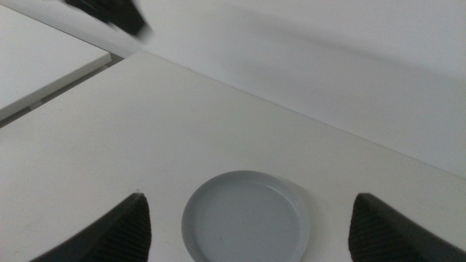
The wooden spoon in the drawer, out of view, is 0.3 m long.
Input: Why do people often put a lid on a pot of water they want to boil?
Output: A lid keeps the heat in, so the water boils sooner.
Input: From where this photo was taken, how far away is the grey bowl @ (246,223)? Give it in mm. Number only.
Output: 508
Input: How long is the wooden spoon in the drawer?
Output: The wooden spoon is 0.3 m long.
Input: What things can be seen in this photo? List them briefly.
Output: A round grey dish, dark gripper fingers, a blurry dark object
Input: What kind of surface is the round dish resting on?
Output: A plain, pale flat surface
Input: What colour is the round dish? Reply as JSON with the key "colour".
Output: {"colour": "grey"}
